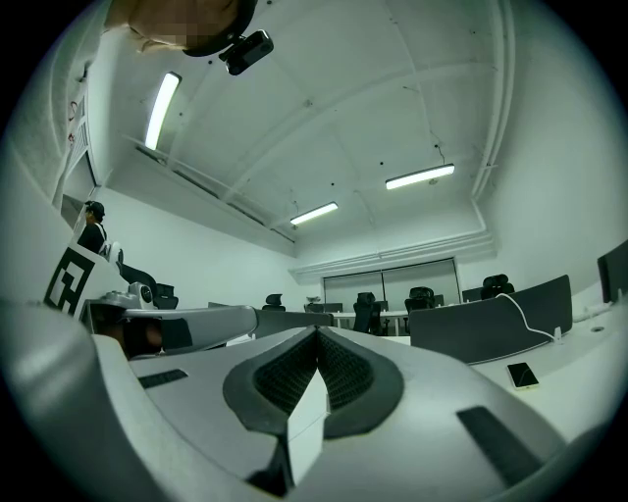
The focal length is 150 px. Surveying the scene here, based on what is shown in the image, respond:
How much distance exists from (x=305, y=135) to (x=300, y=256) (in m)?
3.63

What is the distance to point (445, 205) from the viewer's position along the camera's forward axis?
2.83 metres

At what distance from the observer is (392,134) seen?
1.90 meters

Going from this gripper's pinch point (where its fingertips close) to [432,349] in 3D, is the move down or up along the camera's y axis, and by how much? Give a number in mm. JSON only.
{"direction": "down", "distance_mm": 339}

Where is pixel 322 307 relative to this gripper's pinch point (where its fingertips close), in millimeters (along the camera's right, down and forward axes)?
(134, 1221, 3293)

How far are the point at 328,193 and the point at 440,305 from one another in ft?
11.60

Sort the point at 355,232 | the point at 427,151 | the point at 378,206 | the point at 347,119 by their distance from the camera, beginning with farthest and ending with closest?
1. the point at 355,232
2. the point at 378,206
3. the point at 427,151
4. the point at 347,119

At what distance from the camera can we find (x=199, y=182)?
2757mm

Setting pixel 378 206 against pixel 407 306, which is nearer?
pixel 407 306

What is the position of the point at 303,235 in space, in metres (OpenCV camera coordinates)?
(-0.466, -0.634, 5.144)

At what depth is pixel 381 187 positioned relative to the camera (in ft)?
9.79

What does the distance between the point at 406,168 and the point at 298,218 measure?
2548mm

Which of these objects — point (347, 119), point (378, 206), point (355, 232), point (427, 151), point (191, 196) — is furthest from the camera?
point (355, 232)

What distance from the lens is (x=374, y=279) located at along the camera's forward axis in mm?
3780

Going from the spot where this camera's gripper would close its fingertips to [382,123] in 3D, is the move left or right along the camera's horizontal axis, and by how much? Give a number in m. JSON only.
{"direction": "right", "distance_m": 1.022}

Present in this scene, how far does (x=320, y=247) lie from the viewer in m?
4.63

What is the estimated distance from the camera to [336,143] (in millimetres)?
2186

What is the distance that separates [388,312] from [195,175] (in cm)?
532.7

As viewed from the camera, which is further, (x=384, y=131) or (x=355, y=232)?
(x=355, y=232)

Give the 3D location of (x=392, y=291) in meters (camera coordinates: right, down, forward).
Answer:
(1.914, 0.955, 3.436)

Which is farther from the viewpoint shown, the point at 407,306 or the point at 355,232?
the point at 355,232

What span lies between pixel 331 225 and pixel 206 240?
337.4cm

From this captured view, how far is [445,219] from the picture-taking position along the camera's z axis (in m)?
2.80

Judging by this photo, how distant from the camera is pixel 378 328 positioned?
2.37m

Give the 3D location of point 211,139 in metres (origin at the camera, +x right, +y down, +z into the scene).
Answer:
(-1.884, -2.043, 1.913)

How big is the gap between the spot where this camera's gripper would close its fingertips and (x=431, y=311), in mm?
639

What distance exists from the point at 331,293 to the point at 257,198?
133.96 inches
